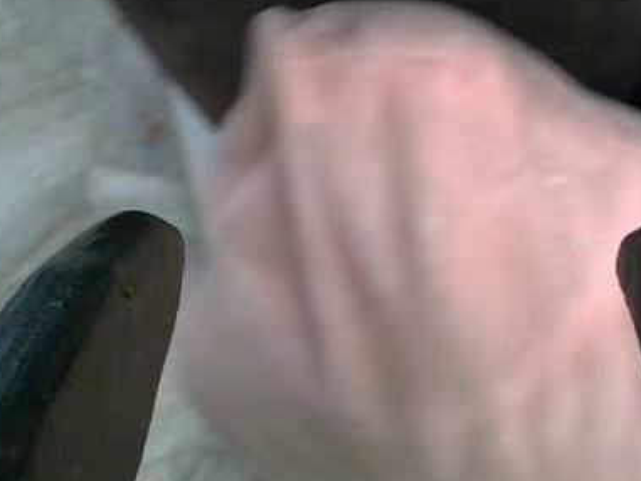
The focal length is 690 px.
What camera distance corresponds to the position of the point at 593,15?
0.701 ft

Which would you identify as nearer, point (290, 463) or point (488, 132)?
point (488, 132)

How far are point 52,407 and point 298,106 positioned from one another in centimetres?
10.8

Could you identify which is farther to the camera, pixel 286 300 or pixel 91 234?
pixel 286 300

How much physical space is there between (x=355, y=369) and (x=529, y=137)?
0.249 feet

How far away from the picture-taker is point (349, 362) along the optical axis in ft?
0.609

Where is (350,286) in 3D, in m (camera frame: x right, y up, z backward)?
(0.008, -0.011, -0.170)

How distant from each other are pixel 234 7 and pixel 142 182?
31.9cm

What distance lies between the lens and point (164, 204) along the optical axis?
0.508m

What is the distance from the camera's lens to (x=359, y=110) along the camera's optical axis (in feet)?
0.506

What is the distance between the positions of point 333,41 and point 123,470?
0.111m

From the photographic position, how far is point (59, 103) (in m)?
0.532

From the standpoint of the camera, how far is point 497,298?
0.165 metres

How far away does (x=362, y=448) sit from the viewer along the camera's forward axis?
0.674 ft

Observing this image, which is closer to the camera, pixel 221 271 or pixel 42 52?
pixel 221 271

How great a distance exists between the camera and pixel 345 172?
0.157 metres

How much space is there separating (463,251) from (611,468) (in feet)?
0.261

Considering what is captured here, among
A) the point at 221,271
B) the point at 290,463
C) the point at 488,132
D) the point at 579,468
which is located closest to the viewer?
the point at 488,132

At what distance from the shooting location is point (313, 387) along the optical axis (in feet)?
0.662

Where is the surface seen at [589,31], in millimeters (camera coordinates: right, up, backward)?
(90, 70, -220)

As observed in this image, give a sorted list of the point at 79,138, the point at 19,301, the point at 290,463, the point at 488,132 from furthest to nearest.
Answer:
the point at 79,138 > the point at 290,463 > the point at 488,132 > the point at 19,301

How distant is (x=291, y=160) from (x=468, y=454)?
0.314 ft

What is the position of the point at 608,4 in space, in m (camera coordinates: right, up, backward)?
(0.091, 0.075, -0.208)
